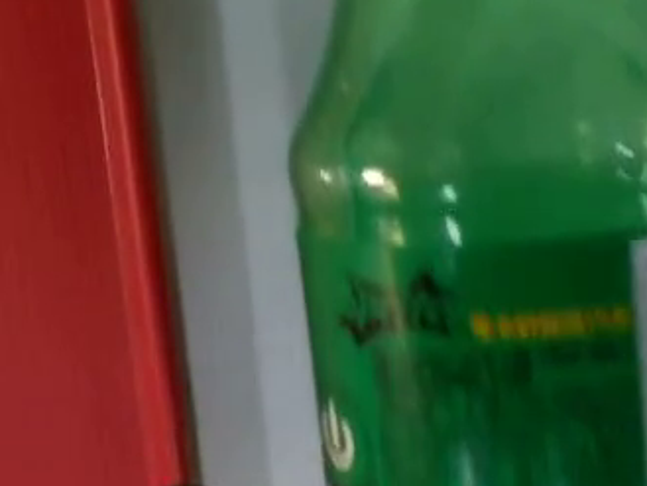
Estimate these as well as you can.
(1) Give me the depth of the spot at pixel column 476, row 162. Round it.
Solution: 13 cm.
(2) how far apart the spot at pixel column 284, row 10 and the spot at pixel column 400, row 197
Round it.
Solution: 6 cm.
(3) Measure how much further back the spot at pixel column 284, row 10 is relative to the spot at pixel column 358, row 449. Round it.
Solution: 4 cm.
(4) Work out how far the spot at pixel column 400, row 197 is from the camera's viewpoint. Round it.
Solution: 13 cm.
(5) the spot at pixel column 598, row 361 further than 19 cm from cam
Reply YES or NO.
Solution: NO.
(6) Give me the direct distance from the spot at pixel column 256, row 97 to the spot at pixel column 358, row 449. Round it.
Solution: 6 cm.
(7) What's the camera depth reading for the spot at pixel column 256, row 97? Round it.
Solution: 18 cm.
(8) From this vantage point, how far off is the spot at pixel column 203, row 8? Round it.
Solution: 18 cm.
